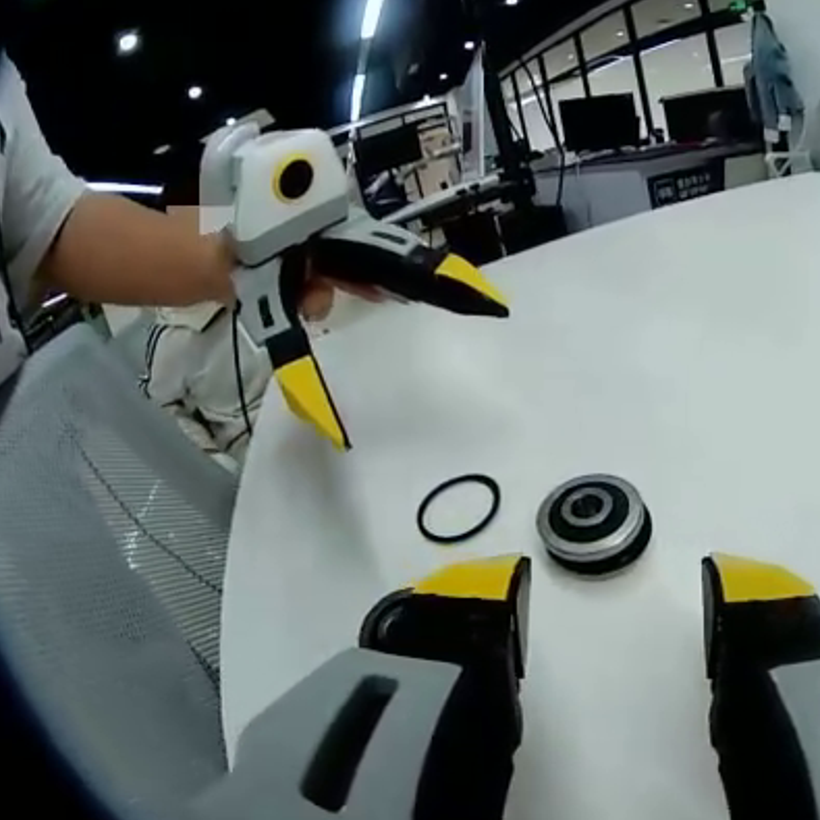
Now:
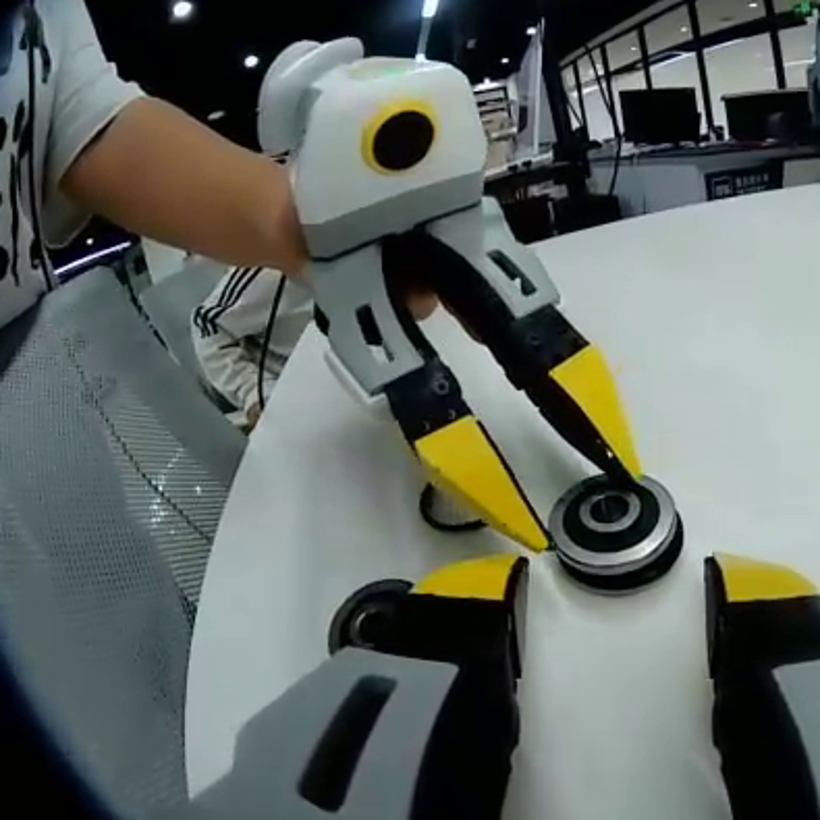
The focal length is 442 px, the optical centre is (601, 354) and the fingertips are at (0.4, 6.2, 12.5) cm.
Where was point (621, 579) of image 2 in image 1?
[599, 565]
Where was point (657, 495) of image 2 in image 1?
[625, 491]
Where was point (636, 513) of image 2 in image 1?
[609, 508]
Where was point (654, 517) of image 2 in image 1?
[625, 510]
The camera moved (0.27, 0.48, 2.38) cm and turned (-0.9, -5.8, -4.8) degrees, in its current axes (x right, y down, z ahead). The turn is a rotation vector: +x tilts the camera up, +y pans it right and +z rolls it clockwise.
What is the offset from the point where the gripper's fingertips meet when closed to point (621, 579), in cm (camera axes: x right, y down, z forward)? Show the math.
Match in image 1: (599, 565)
Lens distortion: large, but it mostly cancels out here
With the camera's turn undone = (599, 565) rotated by (0.9, 5.8, 4.8) degrees = (626, 558)
Disparity in y = 558 - 579 = -21 px
Pixels from centre = 558 - 354 = 204 px
Depth = (focal length * move down - pixels from centre * move ahead) / disparity = (442 * 0.48 - 204 * 2.38) / (-21) = (212.16 - 485.52) / (-21) = -273.36 / (-21) = 13.0 cm
Right of the camera ~ 0.7 cm
Down from the camera ~ 7.3 cm
Offset = (right, down, depth) - fingertips = (0.7, 7.3, 13.0) - (0.4, 6.2, 12.5) = (0.3, 1.1, 0.5) cm
Between the fingers? maybe
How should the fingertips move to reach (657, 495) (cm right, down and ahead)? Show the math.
Match in image 1: (625, 491)
Lens distortion: small
With the camera's turn undone = (625, 491) rotated by (0.9, 5.8, 4.8) degrees = (659, 488)
Disparity in y = 488 - 495 = -7 px, too small to triangulate
Depth by eye ~ 13.9 cm
Right of the camera ~ 1.8 cm
Down from the camera ~ 4.6 cm
Offset = (right, down, depth) - fingertips = (1.8, 4.6, 13.9) - (0.4, 6.2, 12.5) = (1.4, -1.6, 1.4) cm
Between the fingers? maybe
